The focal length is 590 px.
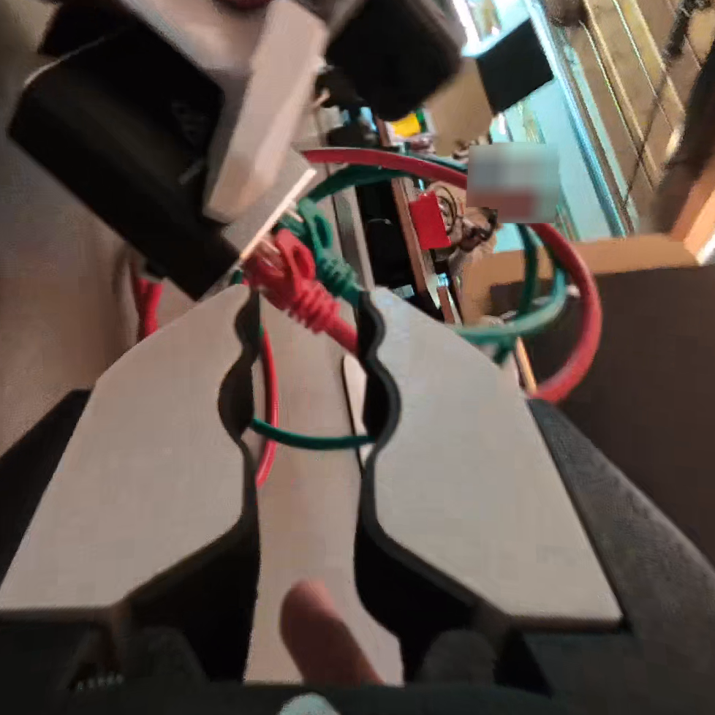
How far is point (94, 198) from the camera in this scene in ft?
0.42

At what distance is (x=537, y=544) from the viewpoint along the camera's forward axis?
75 millimetres

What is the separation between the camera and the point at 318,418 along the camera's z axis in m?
0.44

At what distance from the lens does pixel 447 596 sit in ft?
0.23

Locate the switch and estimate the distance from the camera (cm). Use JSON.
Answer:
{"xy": [126, 156], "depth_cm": 12.3}

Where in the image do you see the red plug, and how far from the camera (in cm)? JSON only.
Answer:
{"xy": [286, 270], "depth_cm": 15.4}

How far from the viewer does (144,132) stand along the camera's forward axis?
0.420ft

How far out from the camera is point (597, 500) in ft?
0.27

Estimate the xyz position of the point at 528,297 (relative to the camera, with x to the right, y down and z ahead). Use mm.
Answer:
(70, -27, 255)

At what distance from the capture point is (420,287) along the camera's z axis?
1967mm

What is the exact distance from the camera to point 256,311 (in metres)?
0.12
